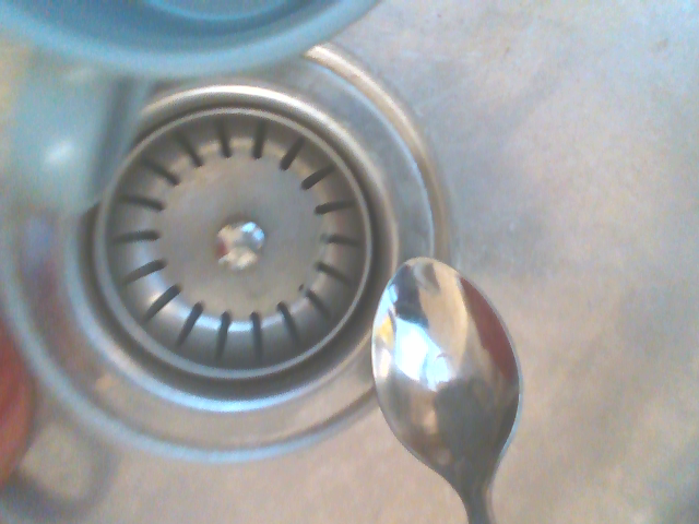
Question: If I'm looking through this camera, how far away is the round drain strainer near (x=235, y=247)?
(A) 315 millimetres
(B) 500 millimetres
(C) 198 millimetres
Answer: C

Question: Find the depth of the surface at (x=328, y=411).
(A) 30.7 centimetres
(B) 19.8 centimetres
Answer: B

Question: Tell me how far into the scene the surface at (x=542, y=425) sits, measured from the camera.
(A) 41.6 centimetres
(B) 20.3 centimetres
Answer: B

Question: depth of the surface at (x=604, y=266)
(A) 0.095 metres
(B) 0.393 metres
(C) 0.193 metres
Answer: C

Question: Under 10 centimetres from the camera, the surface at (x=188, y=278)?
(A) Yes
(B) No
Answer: B

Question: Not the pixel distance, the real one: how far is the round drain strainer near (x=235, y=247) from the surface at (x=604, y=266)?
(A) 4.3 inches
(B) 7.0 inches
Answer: A

